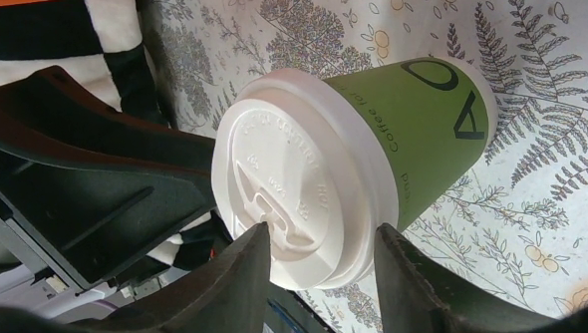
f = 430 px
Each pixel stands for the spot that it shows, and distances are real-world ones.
The distance separating the spot at (332, 237) and the spot at (569, 273) is roughly 5.9 in.
Between the spot at (332, 237) and the spot at (569, 273), the one closer to the camera is the spot at (332, 237).
The front-to-back separation from the spot at (398, 105) back to the spot at (544, 279) is 2.2 in.
